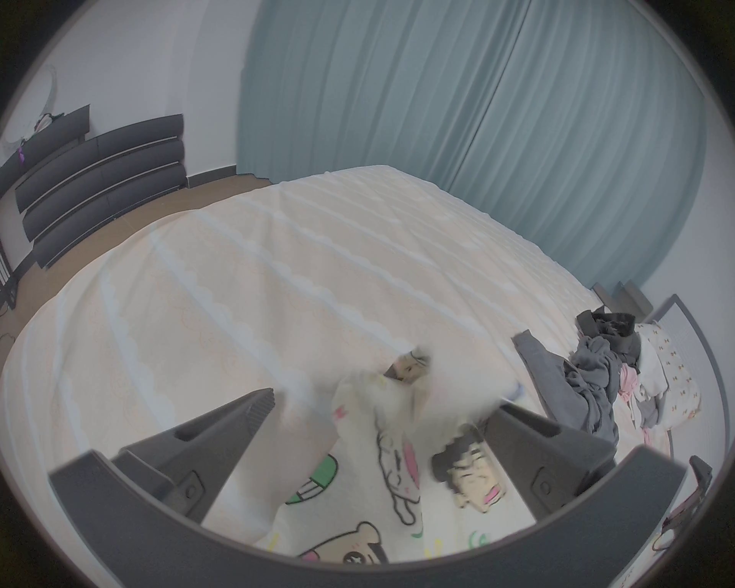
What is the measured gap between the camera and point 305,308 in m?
0.167

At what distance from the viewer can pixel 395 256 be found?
264mm

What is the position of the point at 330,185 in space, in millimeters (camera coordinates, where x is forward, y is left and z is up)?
(415, 82, 247)

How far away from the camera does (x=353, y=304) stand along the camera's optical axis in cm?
18.5

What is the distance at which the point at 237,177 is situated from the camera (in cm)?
137.5

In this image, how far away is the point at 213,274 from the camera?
161 mm

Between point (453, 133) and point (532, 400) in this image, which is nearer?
point (532, 400)

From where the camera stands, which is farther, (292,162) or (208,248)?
(292,162)

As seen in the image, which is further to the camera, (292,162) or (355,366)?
(292,162)

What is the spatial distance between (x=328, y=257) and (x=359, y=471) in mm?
201

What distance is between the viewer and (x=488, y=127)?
2.329 ft

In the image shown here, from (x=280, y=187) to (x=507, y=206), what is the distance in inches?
44.99

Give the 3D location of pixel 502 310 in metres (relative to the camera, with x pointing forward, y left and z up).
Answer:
(0.250, -0.195, -0.024)

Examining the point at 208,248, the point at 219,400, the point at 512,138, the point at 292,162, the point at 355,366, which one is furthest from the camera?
the point at 292,162

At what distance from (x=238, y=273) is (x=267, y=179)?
5.671 ft

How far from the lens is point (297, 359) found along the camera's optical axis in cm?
13.3

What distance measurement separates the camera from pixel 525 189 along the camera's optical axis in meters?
0.812

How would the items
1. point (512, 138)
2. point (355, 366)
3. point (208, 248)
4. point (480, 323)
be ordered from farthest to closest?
1. point (512, 138)
2. point (480, 323)
3. point (208, 248)
4. point (355, 366)

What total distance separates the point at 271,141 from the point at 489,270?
164.6 centimetres

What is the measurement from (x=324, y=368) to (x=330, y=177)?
1.598ft

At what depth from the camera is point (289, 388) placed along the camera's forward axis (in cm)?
11.8

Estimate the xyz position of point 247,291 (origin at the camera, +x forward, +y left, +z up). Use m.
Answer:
(0.161, 0.105, 0.002)

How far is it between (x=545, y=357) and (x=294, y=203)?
427 mm
